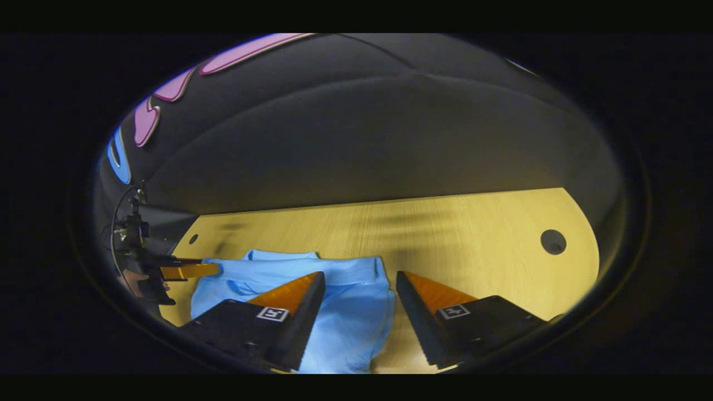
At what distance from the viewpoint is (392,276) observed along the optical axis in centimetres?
20.0

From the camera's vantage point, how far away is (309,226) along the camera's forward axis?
0.963 ft

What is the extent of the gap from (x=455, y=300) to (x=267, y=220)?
36.2cm

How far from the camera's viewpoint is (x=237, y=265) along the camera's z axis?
239 mm

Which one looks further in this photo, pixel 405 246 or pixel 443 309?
pixel 405 246

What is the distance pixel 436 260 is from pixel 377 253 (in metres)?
0.084

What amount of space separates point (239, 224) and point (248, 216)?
0.113 feet

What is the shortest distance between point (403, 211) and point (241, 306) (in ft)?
0.888

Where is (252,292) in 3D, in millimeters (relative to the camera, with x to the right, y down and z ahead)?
(-174, 147, 204)

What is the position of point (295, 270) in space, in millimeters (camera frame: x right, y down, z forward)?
(-90, 95, 222)

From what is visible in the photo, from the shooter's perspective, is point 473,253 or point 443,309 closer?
point 443,309

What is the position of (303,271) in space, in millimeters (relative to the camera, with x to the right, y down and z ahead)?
(-76, 94, 221)

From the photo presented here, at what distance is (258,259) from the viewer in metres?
0.249

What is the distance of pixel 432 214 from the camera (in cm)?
25.9

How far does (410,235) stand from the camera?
24.0 cm

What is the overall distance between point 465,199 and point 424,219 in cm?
10.6

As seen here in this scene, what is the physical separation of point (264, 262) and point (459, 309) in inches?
10.93

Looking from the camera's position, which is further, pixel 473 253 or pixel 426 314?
pixel 473 253

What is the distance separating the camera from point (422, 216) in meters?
0.261

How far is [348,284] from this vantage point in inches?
8.00

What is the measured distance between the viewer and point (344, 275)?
0.212m

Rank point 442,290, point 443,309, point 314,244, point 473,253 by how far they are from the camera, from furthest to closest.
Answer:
1. point 314,244
2. point 473,253
3. point 442,290
4. point 443,309

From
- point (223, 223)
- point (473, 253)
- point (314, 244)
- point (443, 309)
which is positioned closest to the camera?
point (443, 309)
